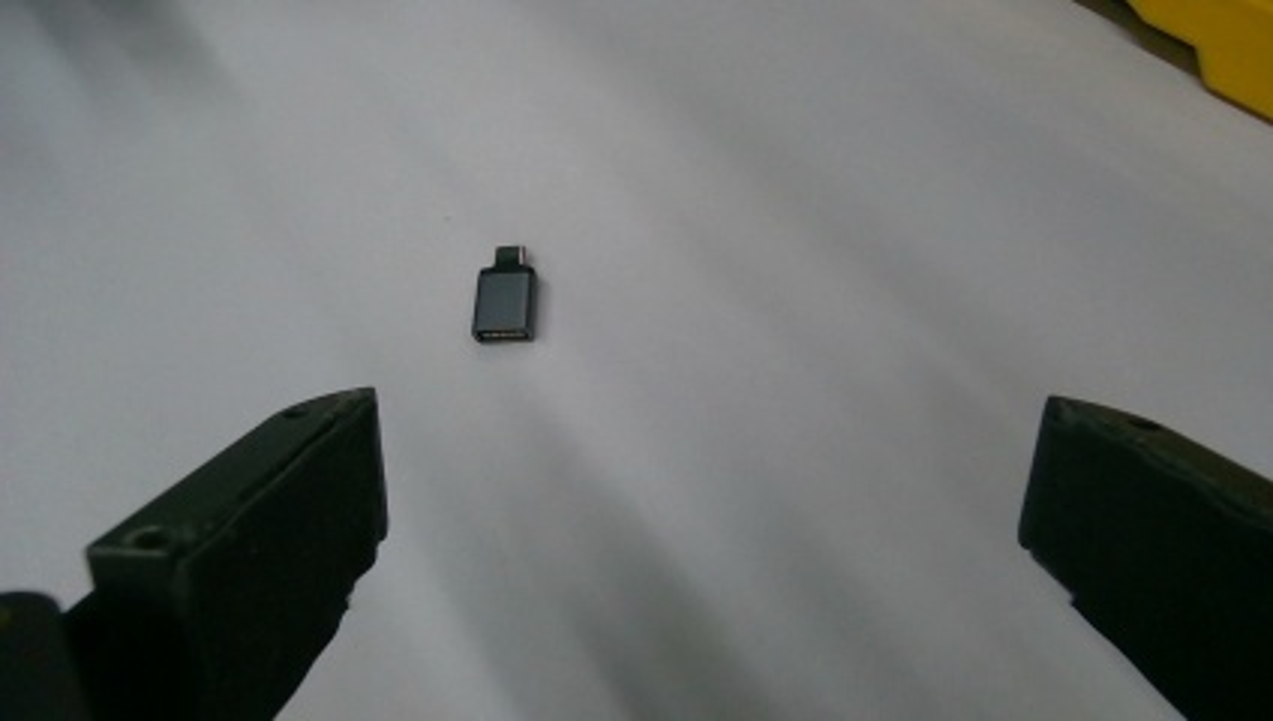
Looking at the small dark adapter, how wide is it? Answer in a sentence.
The physical width of the small dark adapter comes out to 14 mm.
From the camera, how far is the small dark adapter? Answer in a sentence.
From where the picture was taken, the small dark adapter is about 162 mm away.
